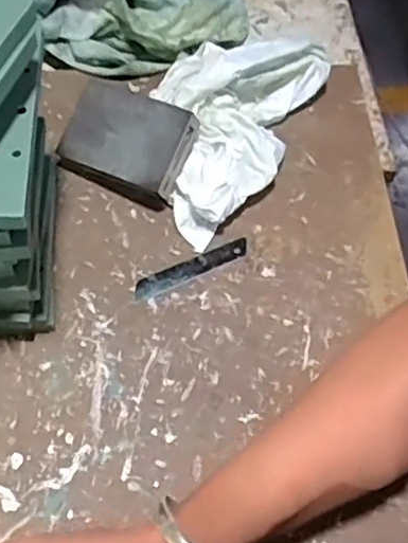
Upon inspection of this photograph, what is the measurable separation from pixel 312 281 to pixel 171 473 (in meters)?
0.188

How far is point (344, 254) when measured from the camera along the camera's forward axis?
0.530 m

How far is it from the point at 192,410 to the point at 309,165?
244mm

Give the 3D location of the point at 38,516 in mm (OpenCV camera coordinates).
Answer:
(-107, 159, 412)

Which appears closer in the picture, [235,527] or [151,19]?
[235,527]

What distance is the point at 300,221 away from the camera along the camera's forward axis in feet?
1.783

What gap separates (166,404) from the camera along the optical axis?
459mm

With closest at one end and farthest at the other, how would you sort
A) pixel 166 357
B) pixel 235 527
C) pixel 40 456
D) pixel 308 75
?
pixel 235 527, pixel 40 456, pixel 166 357, pixel 308 75

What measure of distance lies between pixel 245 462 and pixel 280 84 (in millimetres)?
372

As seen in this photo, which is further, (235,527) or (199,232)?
(199,232)

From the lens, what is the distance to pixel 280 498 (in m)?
0.326

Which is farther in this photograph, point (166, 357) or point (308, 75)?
point (308, 75)

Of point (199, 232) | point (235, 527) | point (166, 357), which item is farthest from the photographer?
point (199, 232)

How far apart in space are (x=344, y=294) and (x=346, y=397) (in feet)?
0.605

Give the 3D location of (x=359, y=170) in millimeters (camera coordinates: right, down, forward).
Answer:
(133, -86, 575)

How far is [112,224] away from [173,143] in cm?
8.2

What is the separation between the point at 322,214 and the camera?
550mm

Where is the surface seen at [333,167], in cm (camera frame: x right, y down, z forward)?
(11.1, -8.9, 57.8)

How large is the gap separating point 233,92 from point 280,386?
0.264 m

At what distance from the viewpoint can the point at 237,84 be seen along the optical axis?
57.3cm

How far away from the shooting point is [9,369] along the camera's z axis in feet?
1.519

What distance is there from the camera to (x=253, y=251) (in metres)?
0.525

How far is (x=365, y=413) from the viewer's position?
328mm
